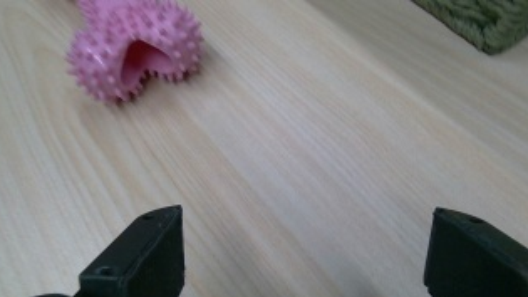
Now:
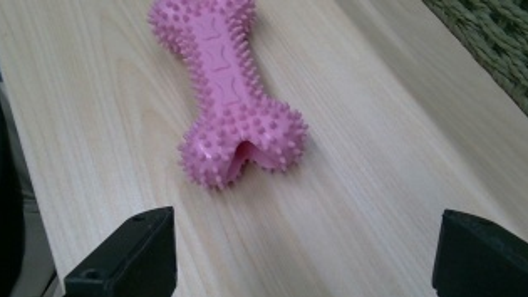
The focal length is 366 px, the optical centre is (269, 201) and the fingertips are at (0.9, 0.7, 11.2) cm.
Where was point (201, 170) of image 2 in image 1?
[90, 70]
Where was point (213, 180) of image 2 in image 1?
[107, 83]
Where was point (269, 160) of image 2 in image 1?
[164, 59]
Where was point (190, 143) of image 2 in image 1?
[74, 45]
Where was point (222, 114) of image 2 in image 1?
[107, 17]
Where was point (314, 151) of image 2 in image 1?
[215, 59]
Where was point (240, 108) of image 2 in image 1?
[126, 9]
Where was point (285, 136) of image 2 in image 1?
[175, 27]
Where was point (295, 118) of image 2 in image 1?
[184, 12]
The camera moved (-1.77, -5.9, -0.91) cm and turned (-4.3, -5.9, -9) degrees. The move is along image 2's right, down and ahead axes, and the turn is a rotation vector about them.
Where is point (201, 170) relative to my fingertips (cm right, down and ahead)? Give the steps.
Match in image 1: (90, 70)
Lens distortion: small
Without the rotation = (90, 70) rotated by (4.3, 5.9, 9) degrees = (154, 21)
Parallax in y = 21 - 170 = -149 px
Pixels from centre = 21 - 201 = -180 px
Depth = (focal length × move down - pixels from centre × move ahead) / parallax = (366 × (-5.9) - (-180) × (-0.91)) / (-149) = (-2159.4 - 163.8) / (-149) = -2323.2 / (-149) = 15.6 cm
Right of the camera = (x - centre x) × depth / focal length = (201 - 269) × 15.6 / 366 = -2.9 cm
Down from the camera = (y - centre y) × depth / focal length = (170 - 201) × 15.6 / 366 = -1.3 cm
From the fingertips = (right, down, depth) - fingertips = (-2.9, -1.3, 15.6) - (0.9, 0.7, 11.2) = (-3.8, -2.0, 4.4) cm
If I closed now, would that point be between the fingertips? no
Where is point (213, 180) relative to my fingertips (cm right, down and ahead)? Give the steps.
Match in image 1: (107, 83)
Lens distortion: small
Without the rotation = (107, 83) rotated by (4.3, 5.9, 9) degrees = (168, 36)
Parallax in y = 36 - 180 = -144 px
Pixels from centre = 36 - 201 = -165 px
Depth = (focal length × move down - pixels from centre × move ahead) / parallax = (366 × (-5.9) - (-165) × (-0.91)) / (-144) = (-2159.4 - 150.15) / (-144) = -2309.55 / (-144) = 16.0 cm
Right of the camera = (x - centre x) × depth / focal length = (213 - 269) × 16.0 / 366 = -2.4 cm
Down from the camera = (y - centre y) × depth / focal length = (180 - 201) × 16.0 / 366 = -0.9 cm
From the fingertips = (right, down, depth) - fingertips = (-2.4, -0.9, 16.0) - (0.9, 0.7, 11.2) = (-3.3, -1.6, 4.8) cm
If I closed now, would that point be between the fingertips? no
